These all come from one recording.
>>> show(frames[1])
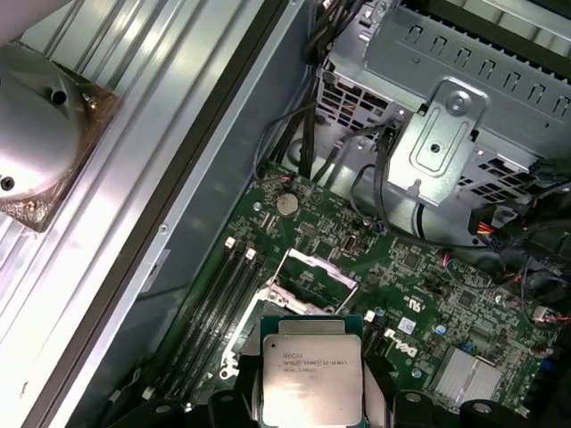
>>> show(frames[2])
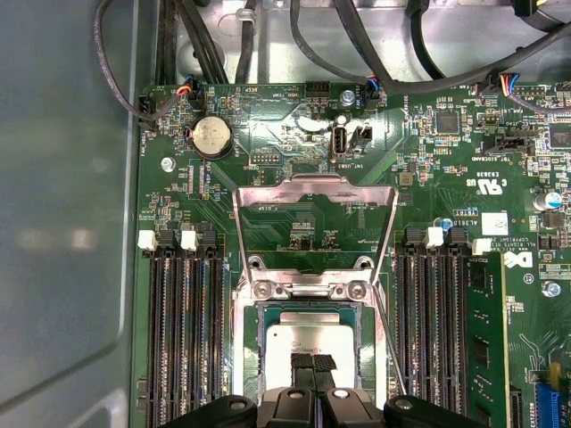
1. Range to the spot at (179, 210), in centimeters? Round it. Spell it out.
eighteen centimetres
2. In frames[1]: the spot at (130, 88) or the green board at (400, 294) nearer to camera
the green board at (400, 294)
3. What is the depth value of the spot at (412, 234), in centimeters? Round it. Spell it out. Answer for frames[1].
thirty-one centimetres
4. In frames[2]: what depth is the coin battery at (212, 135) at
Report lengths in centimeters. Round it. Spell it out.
eighteen centimetres
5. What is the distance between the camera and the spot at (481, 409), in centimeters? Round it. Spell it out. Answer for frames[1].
ten centimetres
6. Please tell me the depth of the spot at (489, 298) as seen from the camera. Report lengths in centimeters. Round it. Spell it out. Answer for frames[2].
fifteen centimetres
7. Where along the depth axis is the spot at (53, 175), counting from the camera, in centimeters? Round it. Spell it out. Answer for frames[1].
thirty-four centimetres
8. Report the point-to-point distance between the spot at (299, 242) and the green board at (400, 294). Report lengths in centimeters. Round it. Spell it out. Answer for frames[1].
ten centimetres
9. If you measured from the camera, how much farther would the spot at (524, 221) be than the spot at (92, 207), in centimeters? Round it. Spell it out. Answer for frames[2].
three centimetres
